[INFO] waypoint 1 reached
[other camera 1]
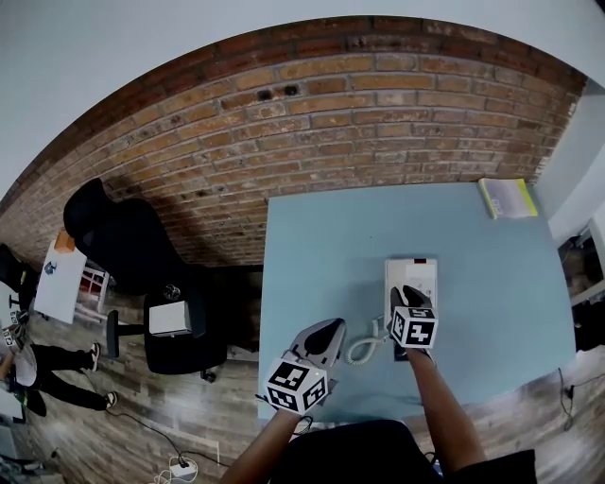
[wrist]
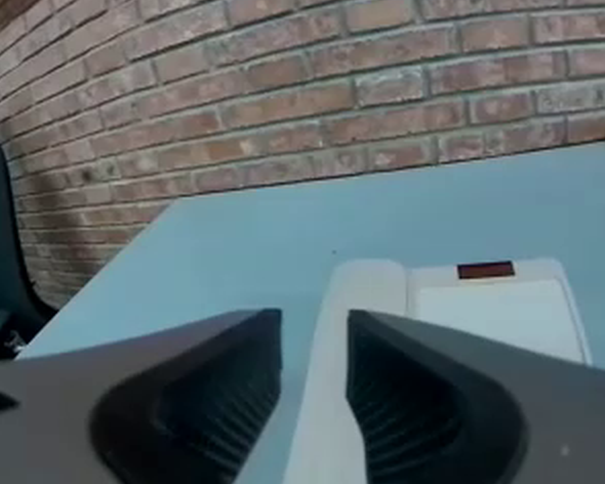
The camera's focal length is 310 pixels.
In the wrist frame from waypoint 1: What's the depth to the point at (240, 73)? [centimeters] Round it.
47

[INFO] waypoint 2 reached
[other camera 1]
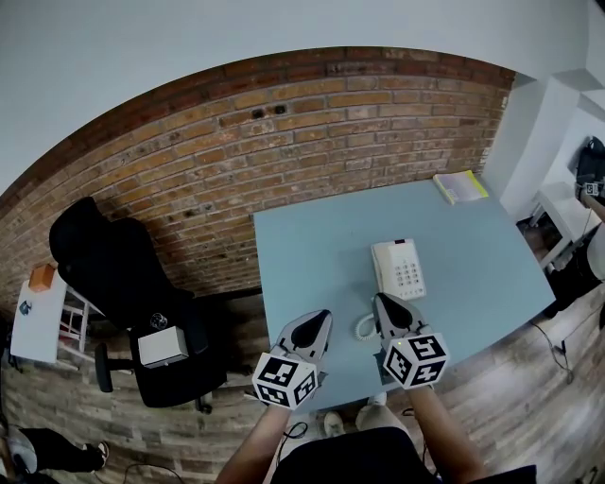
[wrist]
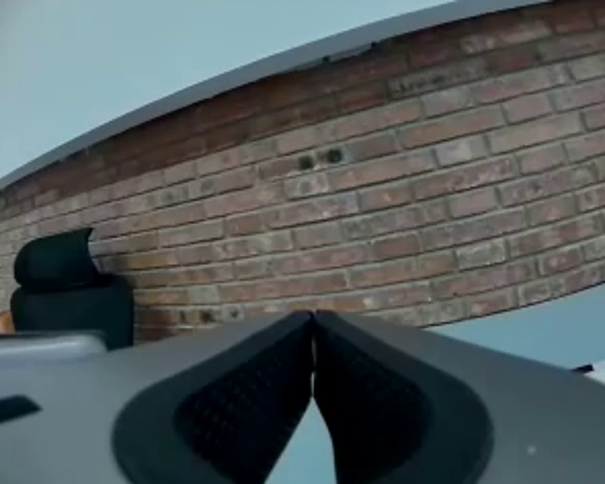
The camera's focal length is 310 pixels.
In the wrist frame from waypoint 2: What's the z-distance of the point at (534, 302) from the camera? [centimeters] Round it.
62

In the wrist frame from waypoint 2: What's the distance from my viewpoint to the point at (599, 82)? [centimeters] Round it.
46

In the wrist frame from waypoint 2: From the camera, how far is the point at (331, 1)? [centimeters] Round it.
49

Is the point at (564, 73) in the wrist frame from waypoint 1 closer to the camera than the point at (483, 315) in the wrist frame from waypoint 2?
yep

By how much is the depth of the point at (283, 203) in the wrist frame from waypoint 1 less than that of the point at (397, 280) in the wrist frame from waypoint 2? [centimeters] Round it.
19

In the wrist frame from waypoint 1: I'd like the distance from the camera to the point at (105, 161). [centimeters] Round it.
65

